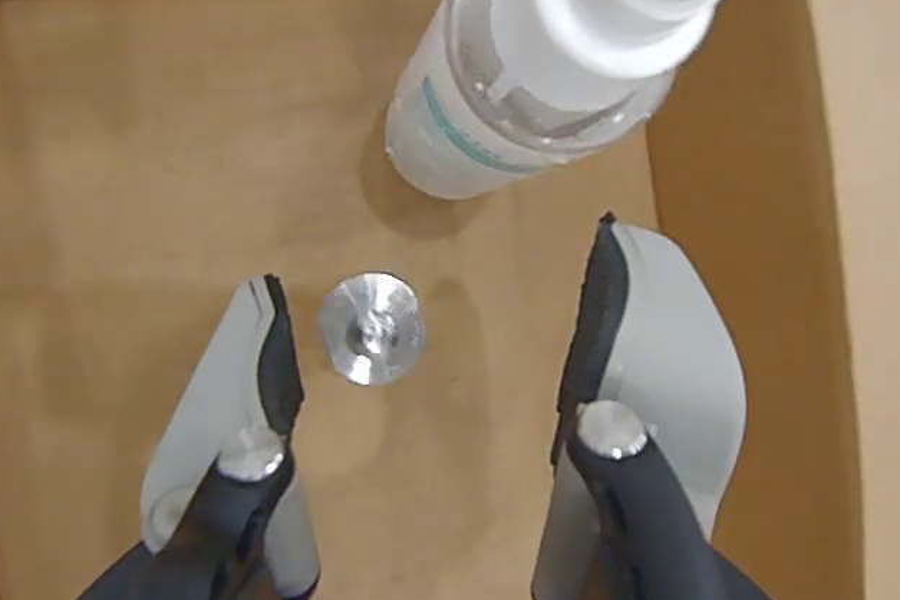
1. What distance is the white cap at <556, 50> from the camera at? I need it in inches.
~3.6 inches
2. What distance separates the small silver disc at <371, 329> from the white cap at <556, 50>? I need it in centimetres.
~12.2 centimetres
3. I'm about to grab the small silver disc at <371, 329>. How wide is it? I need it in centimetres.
~2.9 centimetres
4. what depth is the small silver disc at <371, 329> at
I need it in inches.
~7.8 inches
